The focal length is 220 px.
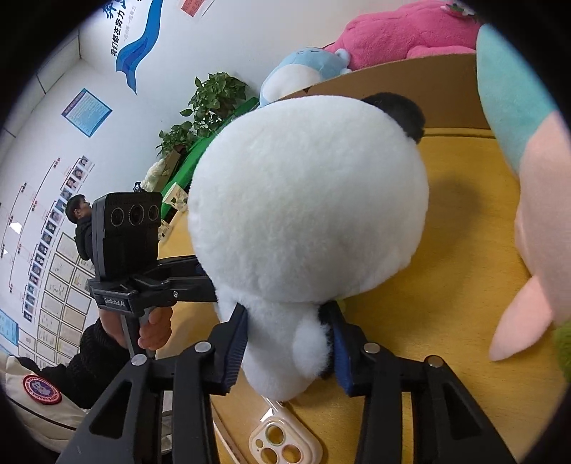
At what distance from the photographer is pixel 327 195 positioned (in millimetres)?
86

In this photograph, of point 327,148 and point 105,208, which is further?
point 105,208

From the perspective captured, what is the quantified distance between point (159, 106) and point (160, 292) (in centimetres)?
233.5

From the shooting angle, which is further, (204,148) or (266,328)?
(204,148)

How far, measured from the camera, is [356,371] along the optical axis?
0.067 metres

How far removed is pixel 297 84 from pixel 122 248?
1.033 feet

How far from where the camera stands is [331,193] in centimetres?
8.5

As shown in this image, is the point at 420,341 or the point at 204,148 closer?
the point at 420,341

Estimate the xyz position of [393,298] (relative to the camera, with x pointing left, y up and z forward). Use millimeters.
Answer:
(-69, -34, 130)

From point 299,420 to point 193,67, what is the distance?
5.653ft

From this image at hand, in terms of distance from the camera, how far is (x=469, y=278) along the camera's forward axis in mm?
100

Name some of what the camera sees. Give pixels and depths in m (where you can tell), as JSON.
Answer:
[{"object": "teal-pink-green plush", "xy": [527, 179]}, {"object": "panda", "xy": [306, 199], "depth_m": 0.087}, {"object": "cream phone case", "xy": [281, 442]}]

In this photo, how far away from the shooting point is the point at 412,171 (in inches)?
3.31

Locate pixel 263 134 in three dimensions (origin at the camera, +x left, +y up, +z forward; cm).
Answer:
(1.1, 5.1, 9.1)

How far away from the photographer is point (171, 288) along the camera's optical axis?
0.148m

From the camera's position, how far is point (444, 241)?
0.403 ft

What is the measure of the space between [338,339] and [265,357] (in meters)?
0.045

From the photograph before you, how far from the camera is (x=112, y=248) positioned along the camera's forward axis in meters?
0.159
